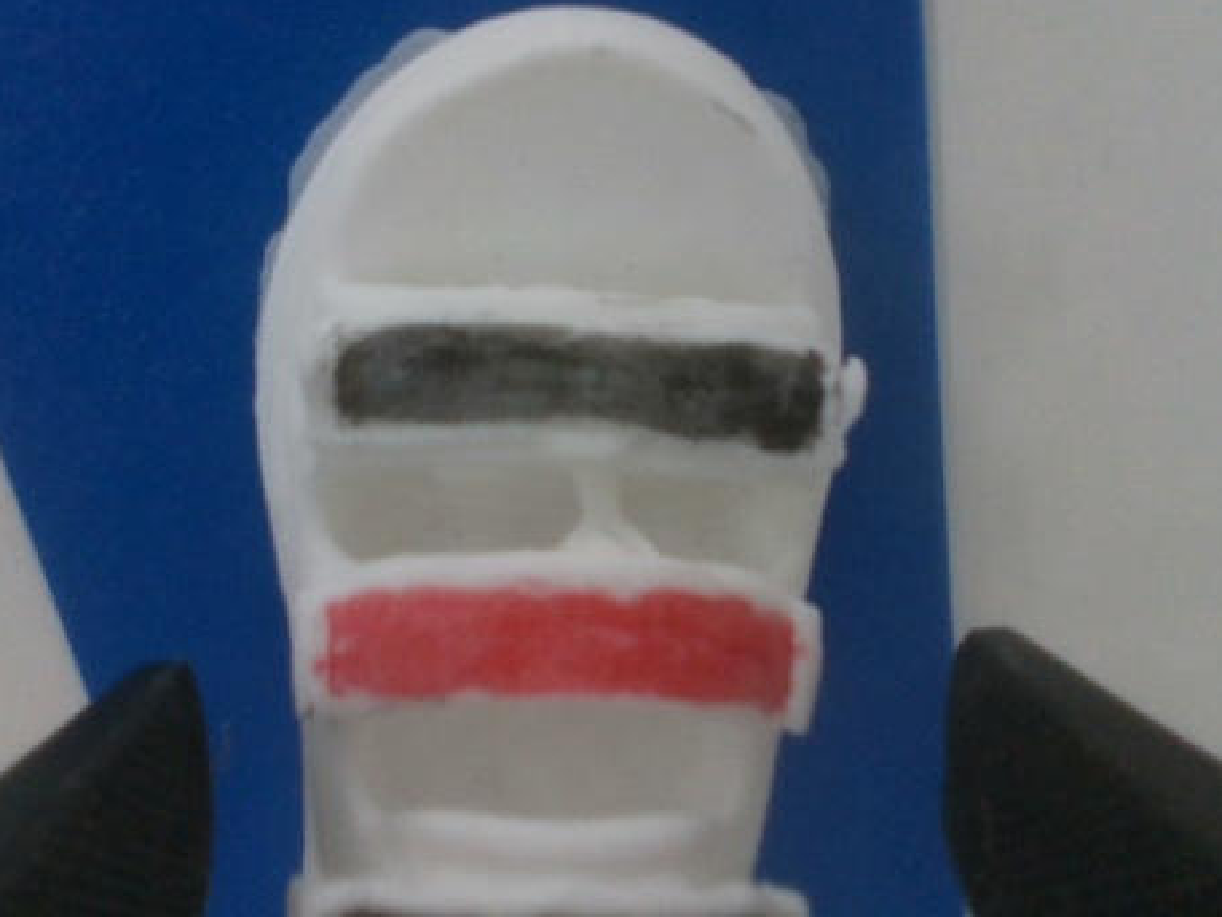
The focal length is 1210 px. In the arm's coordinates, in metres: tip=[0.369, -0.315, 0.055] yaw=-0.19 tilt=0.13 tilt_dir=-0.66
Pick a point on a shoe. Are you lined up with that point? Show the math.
Shoe: at (558, 513)
Where the gripper would land: (591, 751)
Gap right in the image ~ -0.004 m
Gap up in the image ~ 0.031 m
Image right, in the arm's axes = (cos(yaw), sin(yaw)) = (cos(-0.19), sin(-0.19)) = (0.982, -0.189)
Image up, in the arm's axes = (-sin(yaw), cos(yaw)) = (0.189, 0.982)
Move = gap right * image right + gap up * image up = -0.004 * (0.982, -0.189) + 0.031 * (0.189, 0.982) = (0.002, 0.031) m
Target = tip + move = (0.369, -0.315) + (0.002, 0.031) = (0.371, -0.284) m
Length of the move = sqrt(0.002**2 + 0.031**2) = 0.031 m
Lined up (within 0.02 m)? 0.031 >= 0.02, so no
